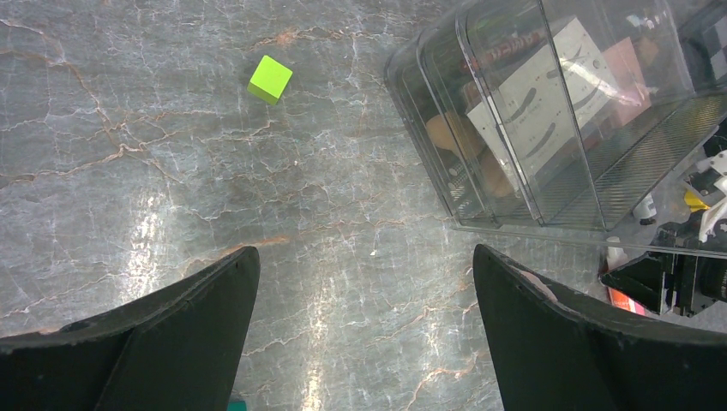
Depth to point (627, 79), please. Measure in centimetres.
35.4 centimetres.
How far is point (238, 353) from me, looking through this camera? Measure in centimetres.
12.4 centimetres.
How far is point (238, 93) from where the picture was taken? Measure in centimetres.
29.3 centimetres.
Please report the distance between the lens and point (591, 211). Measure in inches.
9.2 inches.
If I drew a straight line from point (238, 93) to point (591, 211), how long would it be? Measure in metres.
0.269 metres.
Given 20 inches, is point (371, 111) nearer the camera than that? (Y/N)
Y.
